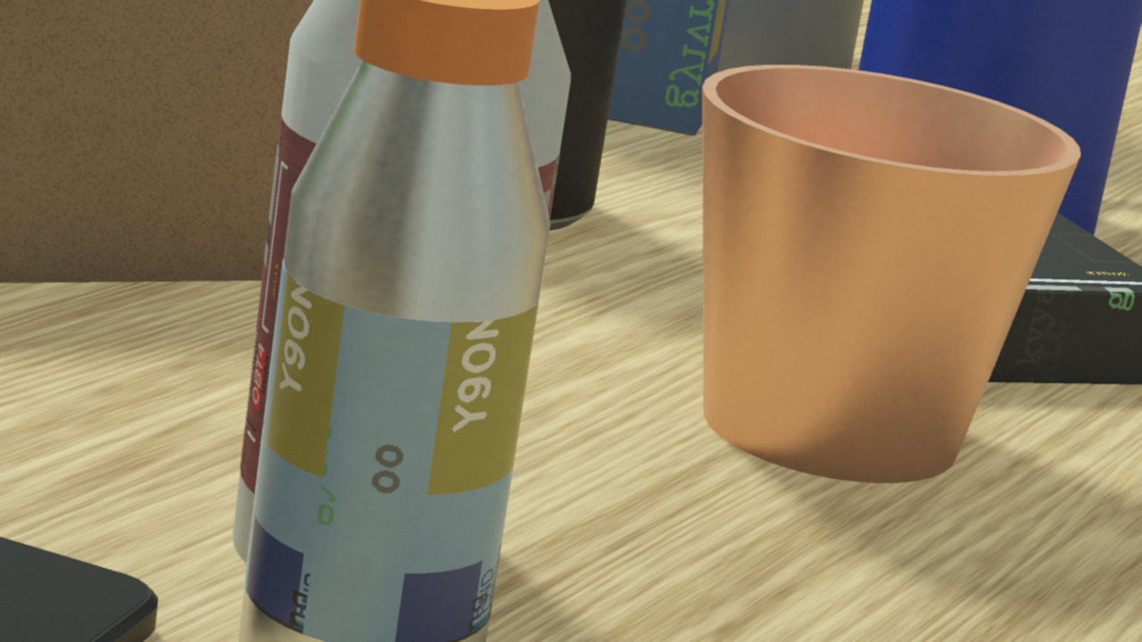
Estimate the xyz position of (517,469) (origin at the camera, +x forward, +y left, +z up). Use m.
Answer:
(0.585, 0.012, -0.033)

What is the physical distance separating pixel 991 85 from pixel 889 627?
0.30 m

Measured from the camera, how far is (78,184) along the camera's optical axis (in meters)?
0.65

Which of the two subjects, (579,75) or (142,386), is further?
(579,75)

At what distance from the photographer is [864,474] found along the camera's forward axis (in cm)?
60.8

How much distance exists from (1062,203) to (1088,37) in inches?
2.10

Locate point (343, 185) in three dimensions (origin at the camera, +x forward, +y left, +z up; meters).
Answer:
(0.437, 0.038, 0.023)

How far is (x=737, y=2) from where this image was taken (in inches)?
38.11

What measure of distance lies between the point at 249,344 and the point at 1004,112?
19.2cm

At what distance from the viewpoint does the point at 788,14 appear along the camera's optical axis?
0.97m

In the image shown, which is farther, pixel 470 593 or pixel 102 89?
pixel 102 89

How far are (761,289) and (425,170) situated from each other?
0.580 feet

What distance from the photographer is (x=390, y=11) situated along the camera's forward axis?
0.43m

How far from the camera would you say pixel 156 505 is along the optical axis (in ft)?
1.76

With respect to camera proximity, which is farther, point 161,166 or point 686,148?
point 686,148

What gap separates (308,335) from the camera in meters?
0.45

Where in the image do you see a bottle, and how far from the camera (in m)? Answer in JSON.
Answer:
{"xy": [402, 338], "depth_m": 0.438}

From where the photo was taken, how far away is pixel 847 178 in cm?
57.4
